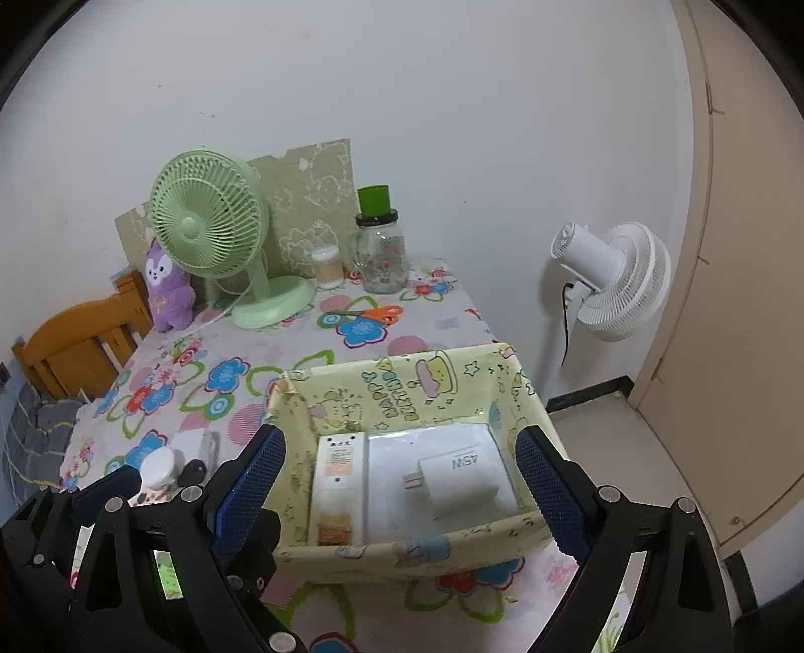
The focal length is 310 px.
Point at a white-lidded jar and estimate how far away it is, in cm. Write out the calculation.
Location: (325, 259)
Edges: (322, 246), (332, 288)
Size in pixels = √((332 - 322)² + (288 - 246)²) = 43 px
True size ≈ 8.4 cm
Depth = focal length · true size / size in pixels = 310 · 8.4 / 43 = 60.6 cm
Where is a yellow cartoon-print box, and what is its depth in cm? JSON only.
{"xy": [467, 384], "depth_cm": 26.3}
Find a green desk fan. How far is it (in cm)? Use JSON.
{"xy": [207, 218], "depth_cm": 34.3}
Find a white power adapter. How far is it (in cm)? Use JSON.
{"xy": [459, 479], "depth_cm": 22.1}
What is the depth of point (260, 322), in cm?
50.2
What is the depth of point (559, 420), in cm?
111.9
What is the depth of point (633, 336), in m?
0.972
